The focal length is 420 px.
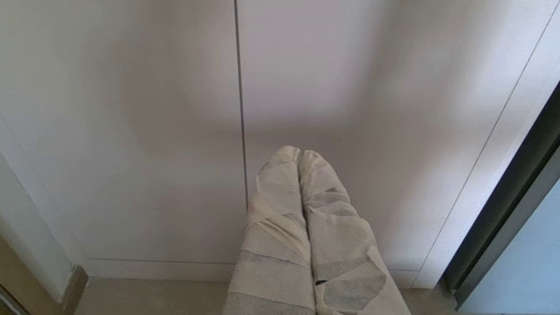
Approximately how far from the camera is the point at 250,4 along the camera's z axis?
591 millimetres

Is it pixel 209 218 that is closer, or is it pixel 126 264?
pixel 209 218

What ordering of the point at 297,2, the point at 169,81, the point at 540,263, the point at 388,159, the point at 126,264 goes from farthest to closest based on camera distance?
the point at 126,264, the point at 540,263, the point at 388,159, the point at 169,81, the point at 297,2

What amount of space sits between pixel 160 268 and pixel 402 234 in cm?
63.1

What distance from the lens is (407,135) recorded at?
2.503 feet

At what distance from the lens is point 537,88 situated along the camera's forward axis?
69.7 cm

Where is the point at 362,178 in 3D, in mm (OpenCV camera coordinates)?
(165, 43, 841)

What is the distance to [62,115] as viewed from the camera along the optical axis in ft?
2.350

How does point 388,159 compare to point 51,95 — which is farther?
point 388,159

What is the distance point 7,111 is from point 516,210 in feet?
3.214

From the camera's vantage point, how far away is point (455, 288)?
3.596ft

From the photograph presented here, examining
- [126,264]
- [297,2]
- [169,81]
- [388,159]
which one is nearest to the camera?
[297,2]

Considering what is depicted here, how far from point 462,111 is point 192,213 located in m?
0.582

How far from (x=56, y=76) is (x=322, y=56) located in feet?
1.399

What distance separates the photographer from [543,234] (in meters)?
0.841

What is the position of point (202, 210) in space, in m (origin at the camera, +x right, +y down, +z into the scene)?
(-0.172, 0.117, 0.910)

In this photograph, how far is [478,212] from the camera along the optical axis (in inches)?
36.08

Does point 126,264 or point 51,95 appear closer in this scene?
point 51,95

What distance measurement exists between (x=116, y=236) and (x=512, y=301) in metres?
1.016

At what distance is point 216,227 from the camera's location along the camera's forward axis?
953 millimetres

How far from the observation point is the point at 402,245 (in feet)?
3.316

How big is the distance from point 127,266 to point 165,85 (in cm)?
60.7

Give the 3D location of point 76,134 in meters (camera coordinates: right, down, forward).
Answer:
(-0.376, -0.043, 0.747)
